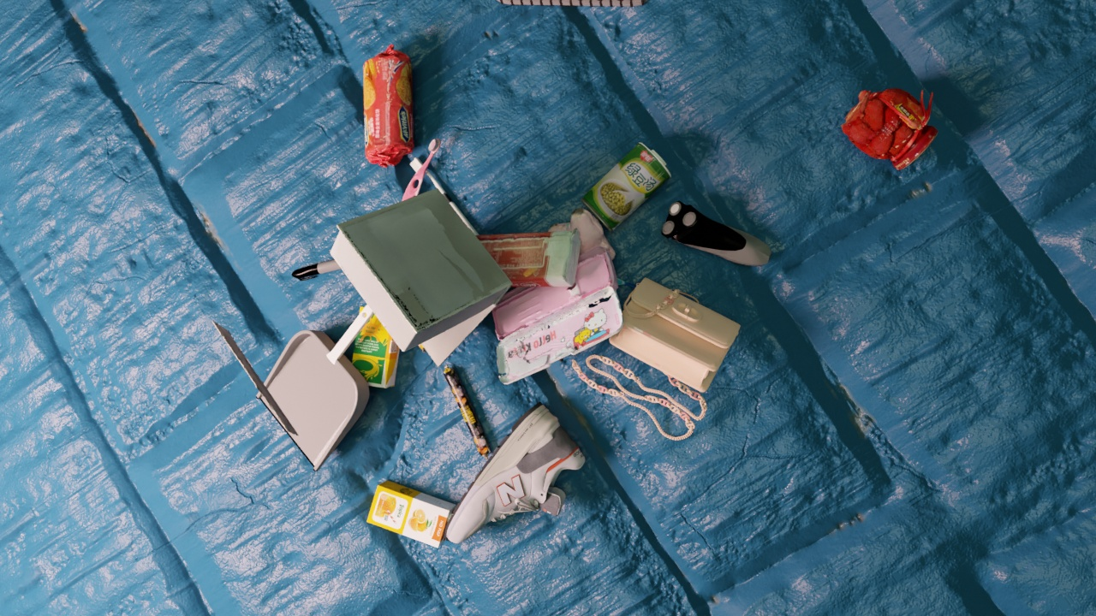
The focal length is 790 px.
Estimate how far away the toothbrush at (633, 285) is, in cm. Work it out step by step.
Edge pixels: (616, 282), (693, 294)
True size parallel to the image plane ≈ 11.3 cm
Size in pixels = √((693 - 616)² + (294 - 282)²) = 78 px
Depth = focal length · true size / size in pixels = 790 · 11.3 / 78 = 114.4 cm
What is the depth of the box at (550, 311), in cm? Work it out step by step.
Edge pixels: (496, 348), (617, 293)
True size parallel to the image plane ≈ 18.6 cm
Size in pixels = √((617 - 496)² + (348 - 293)²) = 133 px
Depth = focal length · true size / size in pixels = 790 · 18.6 / 133 = 110.5 cm
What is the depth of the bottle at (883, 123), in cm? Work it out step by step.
Edge pixels: (841, 128), (936, 129)
True size parallel to the image plane ≈ 12.8 cm
Size in pixels = √((936 - 841)² + (129 - 128)²) = 95 px
Depth = focal length · true size / size in pixels = 790 · 12.8 / 95 = 106.4 cm
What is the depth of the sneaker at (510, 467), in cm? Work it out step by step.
Edge pixels: (548, 410), (454, 543)
True size parallel to the image plane ≈ 23.5 cm
Size in pixels = √((548 - 454)² + (543 - 410)²) = 163 px
Depth = focal length · true size / size in pixels = 790 · 23.5 / 163 = 113.9 cm
